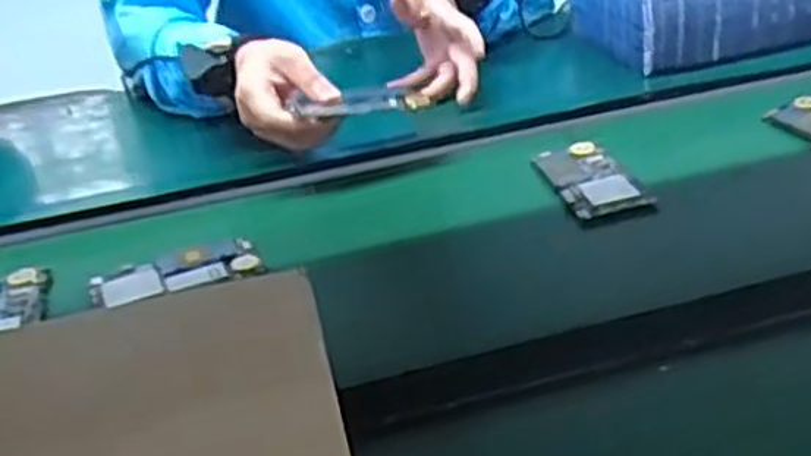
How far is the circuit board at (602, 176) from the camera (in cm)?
77.6
